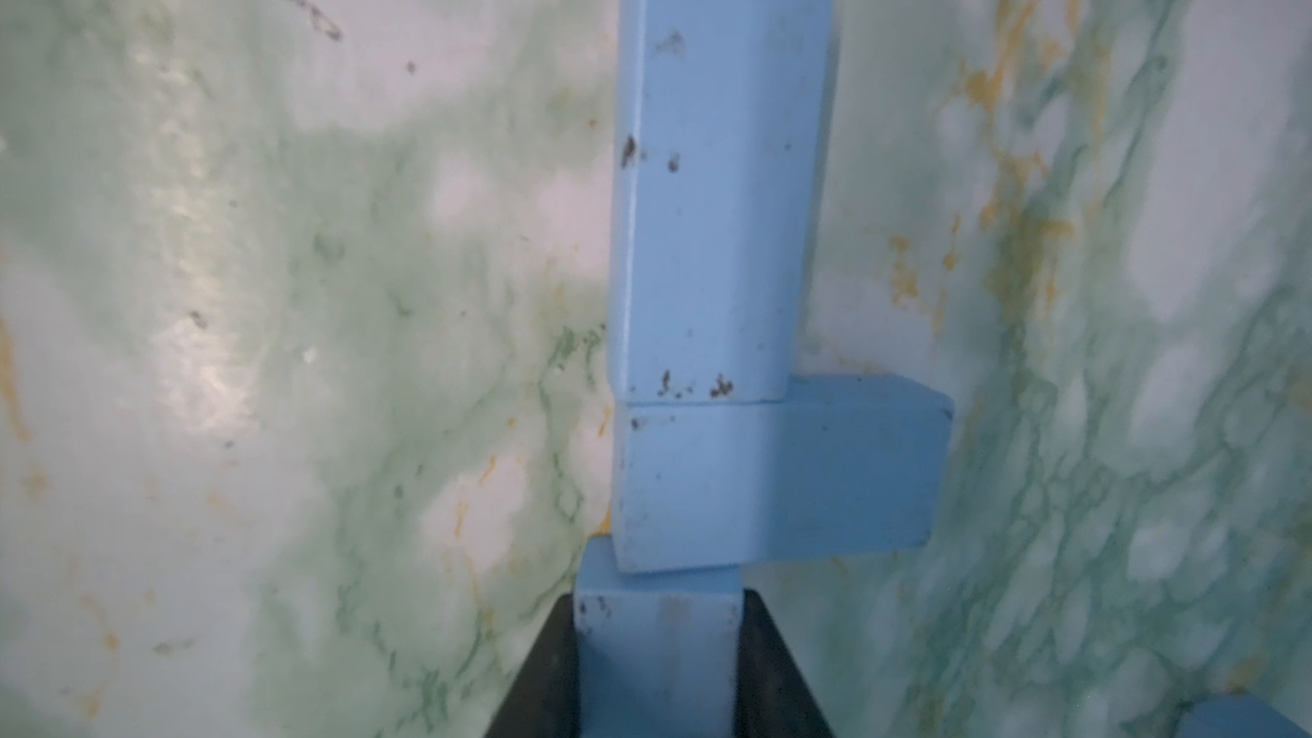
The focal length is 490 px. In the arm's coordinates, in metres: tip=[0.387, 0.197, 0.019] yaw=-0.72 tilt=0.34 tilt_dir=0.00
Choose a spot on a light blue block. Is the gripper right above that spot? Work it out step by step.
Light blue block: pixel (657, 671)
Spot straight below the gripper: (641, 621)
Offset right in the image ≈ 0.000 m
Offset up in the image ≈ 0.000 m
Image right, in the arm's axes = (cos(yaw), sin(yaw)) = (cos(-0.72), sin(-0.72)) = (0.752, -0.659)
Image up, in the arm's axes = (-sin(yaw), cos(yaw)) = (0.659, 0.752)
Move = offset right · image right + offset up · image up = 0.000 · (0.752, -0.659) + 0.000 · (0.659, 0.752) = (0.000, 0.000) m
Goal = tip + move = (0.387, 0.197) + (0.000, 0.000) = (0.387, 0.197) m
Distance to move = √(0.000² + 0.000²) = 0.000 m
Lined up (within 0.02 m)? 0.000 < 0.02, so yes
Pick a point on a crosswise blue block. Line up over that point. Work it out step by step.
Crosswise blue block: pixel (783, 474)
Spot straight below the gripper: (641, 621)
Offset right in the image ≈ 0.023 m
Offset up in the image ≈ 0.031 m
Image right, in the arm's axes = (cos(yaw), sin(yaw)) = (cos(-0.72), sin(-0.72)) = (0.752, -0.659)
Image up, in the arm's axes = (-sin(yaw), cos(yaw)) = (0.659, 0.752)
Move = offset right · image right + offset up · image up = 0.023 · (0.752, -0.659) + 0.031 · (0.659, 0.752) = (0.038, 0.008) m
Goal = tip + move = (0.387, 0.197) + (0.038, 0.008) = (0.425, 0.205) m
Distance to move = √(0.038² + 0.008²) = 0.039 m
Lined up before the move (within 0.02 m)? 0.039 ≥ 0.02, so no
